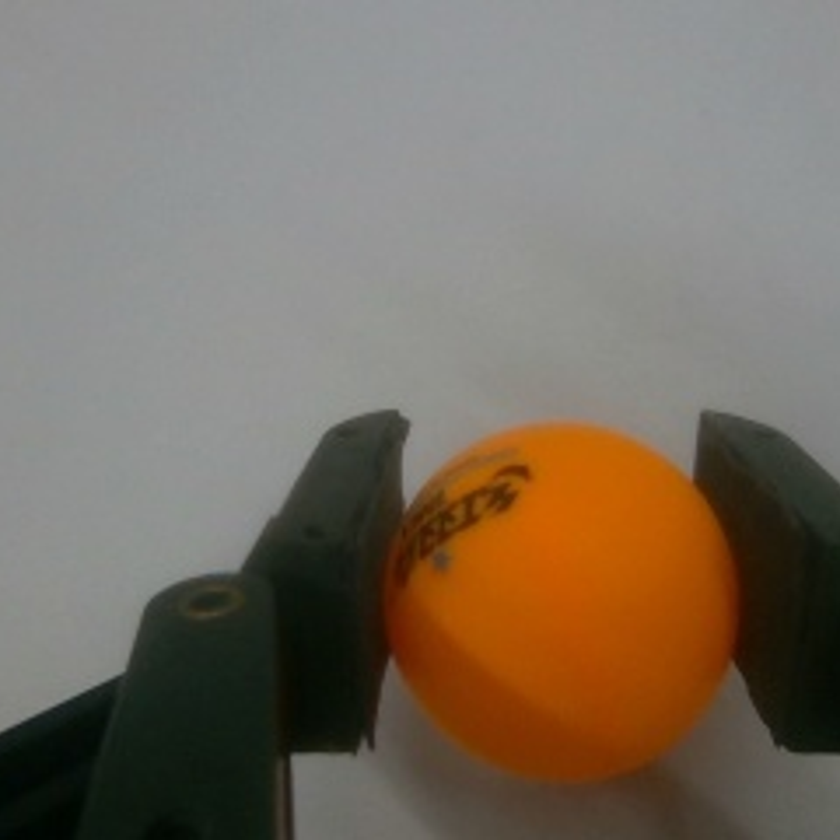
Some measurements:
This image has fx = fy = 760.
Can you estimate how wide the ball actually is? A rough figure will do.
Roughly 35 millimeters
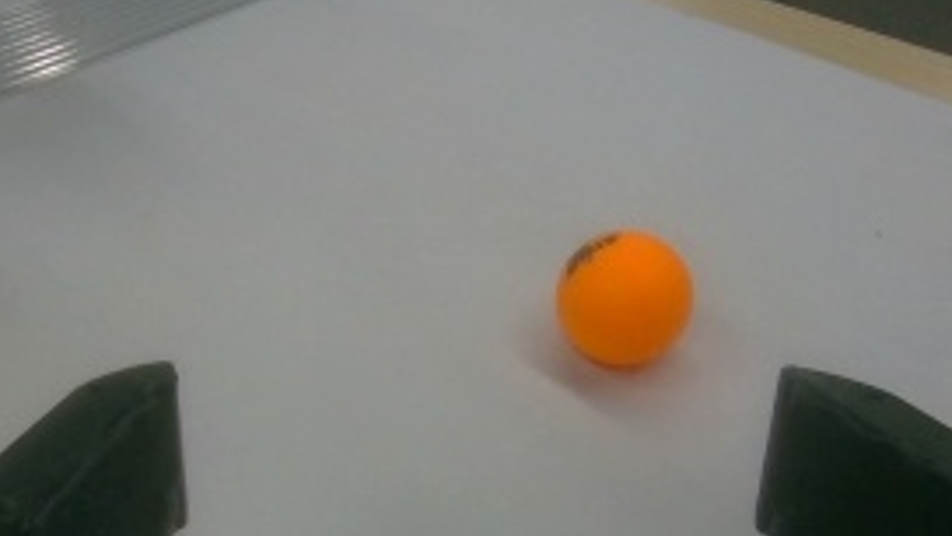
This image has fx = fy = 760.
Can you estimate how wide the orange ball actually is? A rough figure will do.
Roughly 38 millimeters
